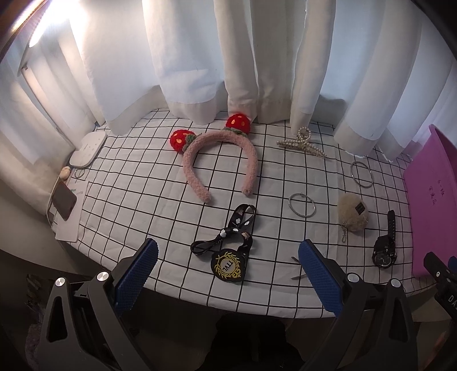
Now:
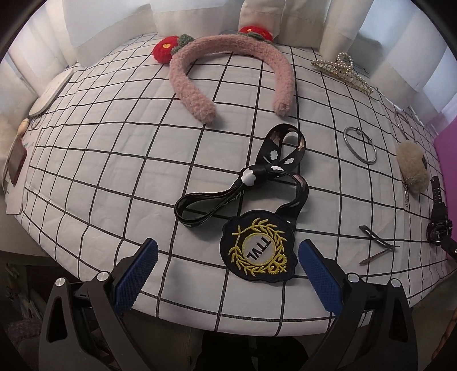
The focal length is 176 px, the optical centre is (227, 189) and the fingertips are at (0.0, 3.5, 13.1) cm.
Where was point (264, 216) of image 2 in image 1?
[230, 251]
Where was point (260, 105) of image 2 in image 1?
[236, 187]
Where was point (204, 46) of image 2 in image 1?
[203, 141]
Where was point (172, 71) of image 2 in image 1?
[184, 167]
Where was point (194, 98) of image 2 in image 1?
[198, 190]
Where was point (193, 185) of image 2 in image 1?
[198, 236]
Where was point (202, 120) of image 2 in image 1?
[203, 200]
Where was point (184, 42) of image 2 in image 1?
[189, 141]
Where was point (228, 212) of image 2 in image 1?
[215, 248]
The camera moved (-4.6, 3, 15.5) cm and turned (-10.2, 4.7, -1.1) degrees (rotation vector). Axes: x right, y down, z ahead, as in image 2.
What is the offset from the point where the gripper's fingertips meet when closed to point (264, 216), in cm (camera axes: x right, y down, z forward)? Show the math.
Match in image 1: (230, 251)
Lens distortion: small
Corrected for the turn = (230, 251) rotated by (10.2, -4.7, 1.1) degrees = (215, 218)
Parallax in x = 215 - 264 = -49 px
Pixels from centre = 215 - 227 = -12 px
Depth = (focal length * move right - pixels from centre * move ahead) / parallax = (176 * (-4.6) - (-12) * 15.5) / (-49) = (-809.6 - (-186)) / (-49) = -623.6 / (-49) = 12.7 cm
Right of the camera = (x - centre x) * depth / focal length = (264 - 227) * 12.7 / 176 = 2.7 cm
Down from the camera = (y - centre y) * depth / focal length = (216 - 189) * 12.7 / 176 = 1.9 cm
From the fingertips = (right, down, depth) - fingertips = (2.7, 1.9, 12.7) - (0.0, 3.5, 13.1) = (2.7, -1.6, -0.4) cm
Is that point where the fingertips would close? maybe
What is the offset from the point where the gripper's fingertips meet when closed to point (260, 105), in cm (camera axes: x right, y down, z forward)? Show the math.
Match in image 1: (236, 187)
Lens distortion: too large to triangulate
Estimated depth: about 17.1 cm
Right of the camera: about 3.6 cm
Down from the camera: about -9.1 cm
From the fingertips = (right, down, depth) - fingertips = (3.6, -9.1, 17.1) - (0.0, 3.5, 13.1) = (3.6, -12.6, 4.0) cm
Is that point where the fingertips would close? no
